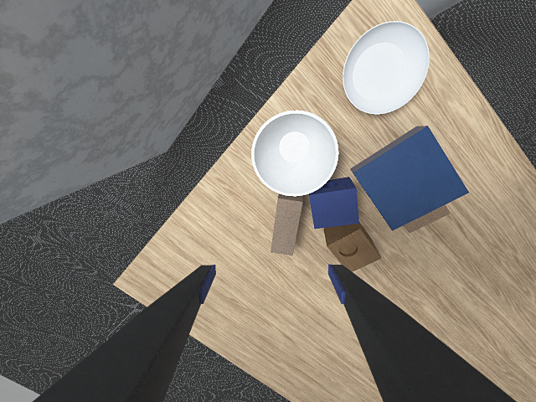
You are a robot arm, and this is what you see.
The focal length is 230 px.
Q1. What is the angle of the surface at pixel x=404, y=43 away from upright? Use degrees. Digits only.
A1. 46

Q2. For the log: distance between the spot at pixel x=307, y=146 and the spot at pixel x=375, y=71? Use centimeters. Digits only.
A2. 15.3

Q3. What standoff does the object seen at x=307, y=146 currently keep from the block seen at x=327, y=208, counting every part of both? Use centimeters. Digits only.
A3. 1.1

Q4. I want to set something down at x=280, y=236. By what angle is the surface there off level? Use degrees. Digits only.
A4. 0

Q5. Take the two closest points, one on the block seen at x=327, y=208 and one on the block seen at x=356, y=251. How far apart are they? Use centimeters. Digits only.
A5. 0.8

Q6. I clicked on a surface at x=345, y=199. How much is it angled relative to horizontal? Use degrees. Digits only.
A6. 0

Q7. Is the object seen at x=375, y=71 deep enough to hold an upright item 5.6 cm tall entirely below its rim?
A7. No.

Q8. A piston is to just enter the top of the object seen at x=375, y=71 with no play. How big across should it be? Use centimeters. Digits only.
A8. 11.5

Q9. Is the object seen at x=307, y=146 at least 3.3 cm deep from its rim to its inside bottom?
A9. Yes.

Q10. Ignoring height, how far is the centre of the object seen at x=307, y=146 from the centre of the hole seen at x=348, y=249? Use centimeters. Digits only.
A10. 20.6

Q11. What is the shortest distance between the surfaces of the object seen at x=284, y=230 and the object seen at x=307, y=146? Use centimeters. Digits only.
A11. 1.5

